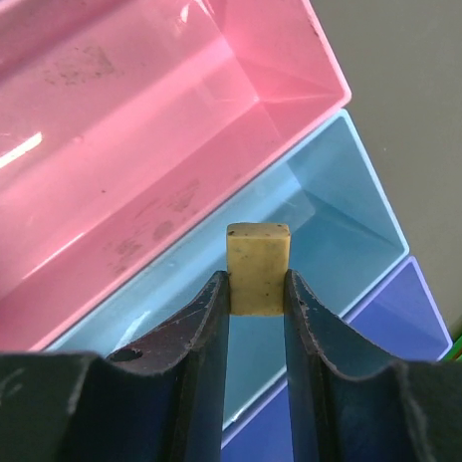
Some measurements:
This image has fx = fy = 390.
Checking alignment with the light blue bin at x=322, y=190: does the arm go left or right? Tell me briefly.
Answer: For the light blue bin at x=322, y=190, it's right.
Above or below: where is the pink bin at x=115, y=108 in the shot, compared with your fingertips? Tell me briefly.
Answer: The pink bin at x=115, y=108 appears above the fingertips in the shot.
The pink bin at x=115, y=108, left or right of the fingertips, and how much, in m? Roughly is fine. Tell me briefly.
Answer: It comes to 0.06 m left.
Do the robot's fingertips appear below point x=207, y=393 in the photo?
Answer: Nope.
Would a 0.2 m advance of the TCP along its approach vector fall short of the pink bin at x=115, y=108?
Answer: nope
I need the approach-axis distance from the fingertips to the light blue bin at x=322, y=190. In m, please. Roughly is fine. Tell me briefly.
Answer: Roughly 0.06 m.
